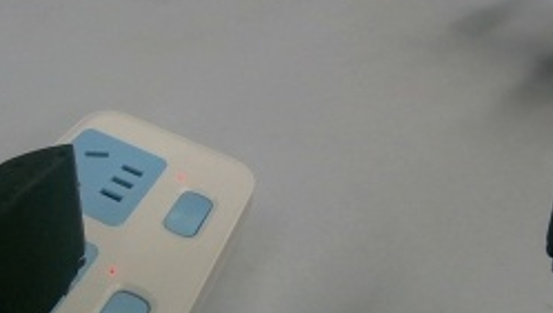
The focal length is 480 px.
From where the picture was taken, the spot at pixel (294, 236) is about 20.0cm away.
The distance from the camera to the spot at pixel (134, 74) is 24.9cm.
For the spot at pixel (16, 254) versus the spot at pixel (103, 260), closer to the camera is the spot at pixel (16, 254).
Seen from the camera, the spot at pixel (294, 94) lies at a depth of 26.7cm.
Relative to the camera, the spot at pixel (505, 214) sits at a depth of 23.7cm.
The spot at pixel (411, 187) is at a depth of 23.6cm.
